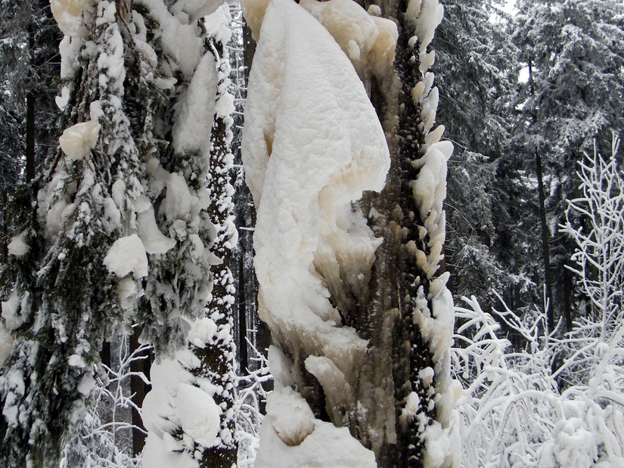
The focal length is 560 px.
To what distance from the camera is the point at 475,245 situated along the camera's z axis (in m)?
12.7

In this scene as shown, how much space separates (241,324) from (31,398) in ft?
59.3

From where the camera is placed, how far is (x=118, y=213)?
1.16m

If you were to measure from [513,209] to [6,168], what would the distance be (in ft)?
55.5

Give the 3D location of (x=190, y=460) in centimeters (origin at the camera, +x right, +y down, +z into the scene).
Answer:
(-80, 147, 372)

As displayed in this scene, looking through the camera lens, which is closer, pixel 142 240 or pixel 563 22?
pixel 142 240

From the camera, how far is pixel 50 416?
1.11 m

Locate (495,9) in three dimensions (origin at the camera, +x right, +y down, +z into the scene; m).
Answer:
(5.83, -7.27, 18.57)

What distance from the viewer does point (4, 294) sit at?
1.18 meters

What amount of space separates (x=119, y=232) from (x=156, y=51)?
48 centimetres

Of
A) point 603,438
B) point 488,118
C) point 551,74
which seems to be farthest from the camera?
point 551,74

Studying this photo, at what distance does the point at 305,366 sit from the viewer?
985 mm

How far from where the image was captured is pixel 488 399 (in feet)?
14.4

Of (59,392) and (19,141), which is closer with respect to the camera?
(59,392)

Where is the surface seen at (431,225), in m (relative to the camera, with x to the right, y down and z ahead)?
(0.21, -0.02, 1.06)

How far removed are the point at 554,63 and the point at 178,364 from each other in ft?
62.4

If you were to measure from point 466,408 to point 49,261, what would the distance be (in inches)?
145

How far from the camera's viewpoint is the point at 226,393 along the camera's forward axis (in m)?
4.25

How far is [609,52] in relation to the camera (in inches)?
763

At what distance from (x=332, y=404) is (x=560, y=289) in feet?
81.8

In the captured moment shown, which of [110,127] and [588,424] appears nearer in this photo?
[110,127]

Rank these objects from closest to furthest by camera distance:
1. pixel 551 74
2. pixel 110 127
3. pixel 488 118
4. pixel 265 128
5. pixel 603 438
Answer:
1. pixel 265 128
2. pixel 110 127
3. pixel 603 438
4. pixel 488 118
5. pixel 551 74

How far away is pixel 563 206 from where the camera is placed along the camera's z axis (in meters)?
20.0
